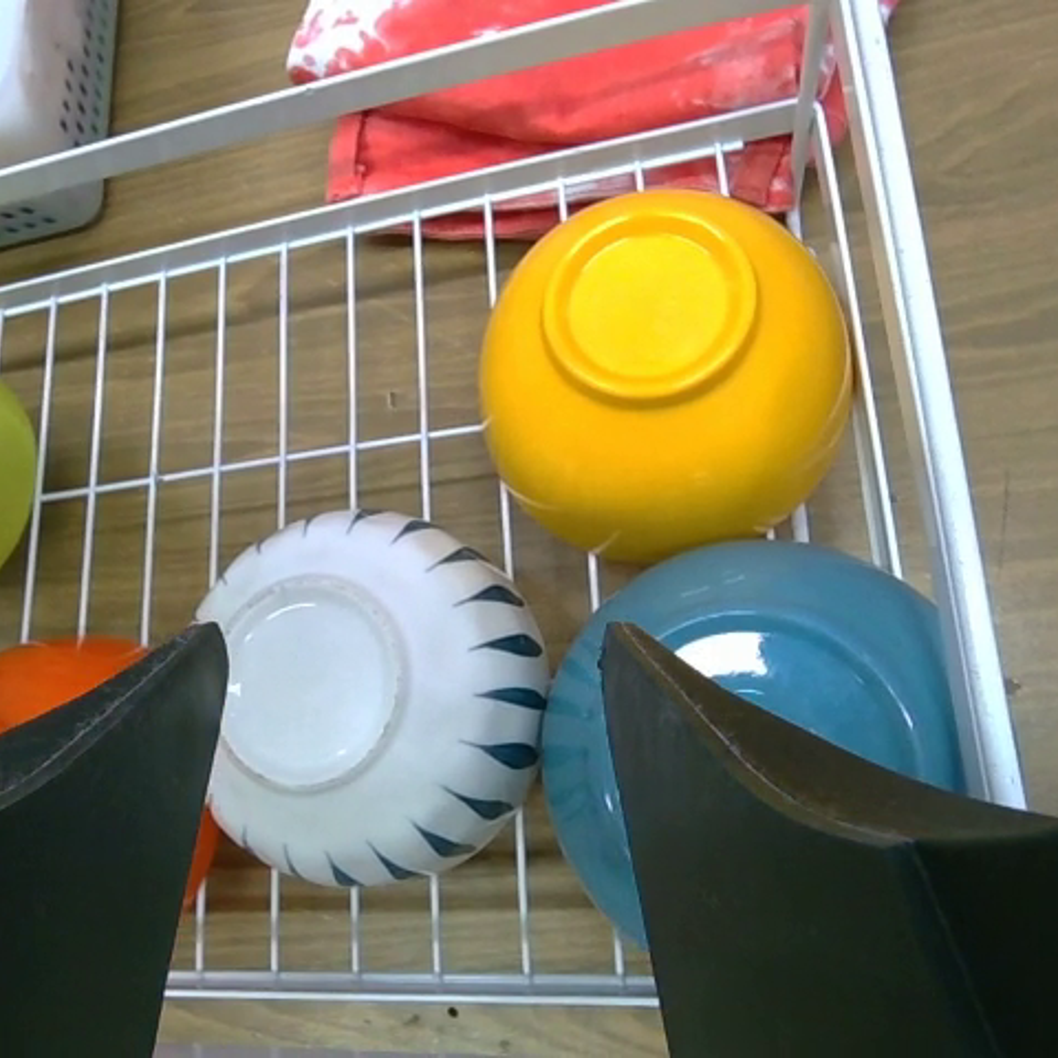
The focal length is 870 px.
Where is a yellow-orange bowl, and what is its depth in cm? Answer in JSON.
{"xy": [666, 351], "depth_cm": 21.4}
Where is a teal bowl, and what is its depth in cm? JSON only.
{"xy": [799, 627], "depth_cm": 19.6}
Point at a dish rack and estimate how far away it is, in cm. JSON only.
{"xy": [234, 384], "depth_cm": 37.0}
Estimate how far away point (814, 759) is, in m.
0.09
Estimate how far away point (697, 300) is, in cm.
21.3
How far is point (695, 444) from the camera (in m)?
0.22
